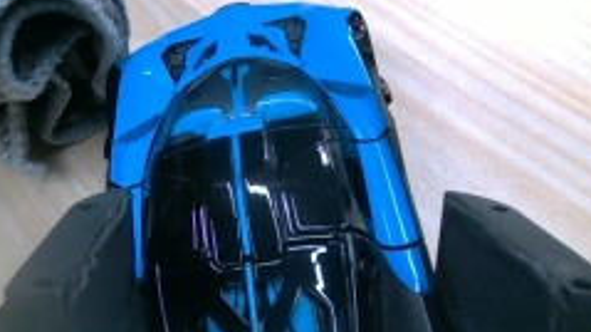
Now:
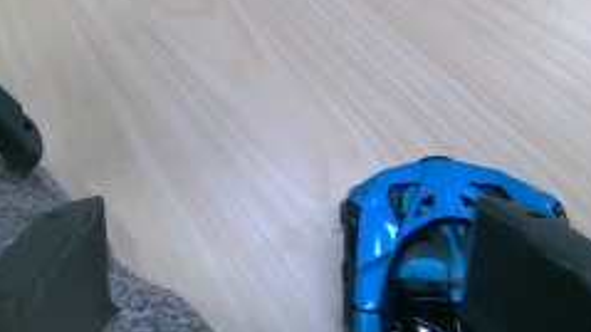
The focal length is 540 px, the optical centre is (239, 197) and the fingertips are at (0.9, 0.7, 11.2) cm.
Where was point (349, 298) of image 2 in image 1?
[108, 177]
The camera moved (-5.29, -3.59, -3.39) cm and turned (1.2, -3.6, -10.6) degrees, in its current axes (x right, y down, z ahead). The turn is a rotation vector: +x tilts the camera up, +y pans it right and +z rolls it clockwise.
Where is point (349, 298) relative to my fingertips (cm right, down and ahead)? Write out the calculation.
Match in image 1: (108, 177)
Lens distortion: small
Corrected for the turn = (108, 177) rotated by (-1.2, 3.6, 10.6) degrees = (148, 168)
Shift in x = 148 − 349 = -201 px
Pixels from centre = 148 − 239 = -91 px
Depth = (focal length × move right − pixels from centre × move ahead) ÷ shift = (540 × (-5.29) − (-91) × (-3.39)) ÷ (-201) = (-2856.6 − 308.49) ÷ (-201) = -3165.09 ÷ (-201) = 15.7 cm
Right of the camera = (x − centre x) × depth ÷ focal length = (349 − 239) × 15.7 ÷ 540 = 3.2 cm
Down from the camera = (y − centre y) × depth ÷ focal length = (298 − 197) × 15.7 ÷ 540 = 2.9 cm
From the fingertips = (right, down, depth) − fingertips = (3.2, 2.9, 15.7) − (0.9, 0.7, 11.2) = (2.3, 2.2, 4.5) cm
Between the fingers? no
